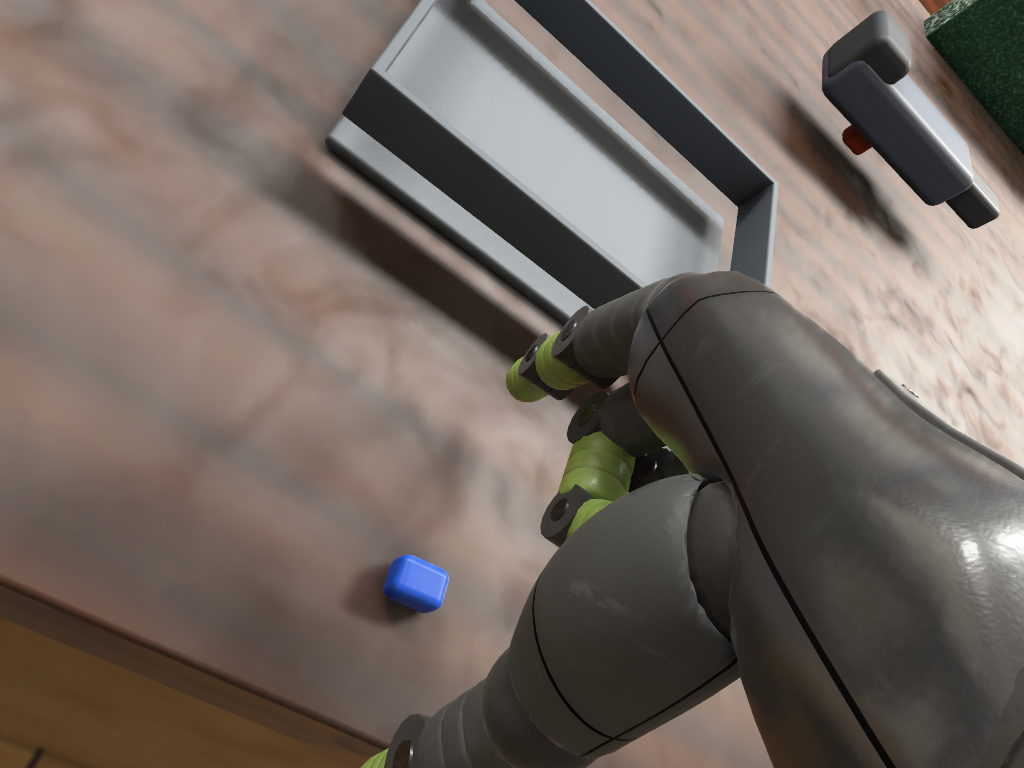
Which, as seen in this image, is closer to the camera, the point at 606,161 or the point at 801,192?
the point at 606,161

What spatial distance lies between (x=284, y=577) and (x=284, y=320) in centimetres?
7.4

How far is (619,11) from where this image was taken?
0.407m

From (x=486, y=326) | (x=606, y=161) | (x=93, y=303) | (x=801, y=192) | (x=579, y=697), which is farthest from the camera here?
(x=801, y=192)

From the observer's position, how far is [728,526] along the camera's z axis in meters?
0.094

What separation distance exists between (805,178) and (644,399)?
40.9 cm

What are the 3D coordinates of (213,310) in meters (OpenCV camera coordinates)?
(-0.082, -0.020, 0.202)

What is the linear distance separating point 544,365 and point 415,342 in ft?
0.190

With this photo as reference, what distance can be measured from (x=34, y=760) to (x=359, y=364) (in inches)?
29.50

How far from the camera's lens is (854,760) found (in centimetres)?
6.8

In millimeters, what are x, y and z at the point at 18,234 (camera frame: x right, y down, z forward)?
(-121, -37, 179)

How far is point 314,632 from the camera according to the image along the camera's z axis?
18.6 cm

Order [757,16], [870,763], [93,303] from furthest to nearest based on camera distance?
1. [757,16]
2. [93,303]
3. [870,763]

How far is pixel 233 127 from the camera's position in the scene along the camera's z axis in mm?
228

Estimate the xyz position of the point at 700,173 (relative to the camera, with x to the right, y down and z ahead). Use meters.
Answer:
(0.102, -0.113, 0.393)

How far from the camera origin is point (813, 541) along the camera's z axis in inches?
3.13

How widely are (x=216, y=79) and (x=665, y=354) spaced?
18.5cm

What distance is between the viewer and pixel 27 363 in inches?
6.69

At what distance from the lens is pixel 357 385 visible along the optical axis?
0.220m

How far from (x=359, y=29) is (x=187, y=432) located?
0.576 ft

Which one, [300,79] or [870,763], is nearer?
[870,763]

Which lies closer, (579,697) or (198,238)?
(579,697)

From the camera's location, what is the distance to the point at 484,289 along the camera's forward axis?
26.6 cm
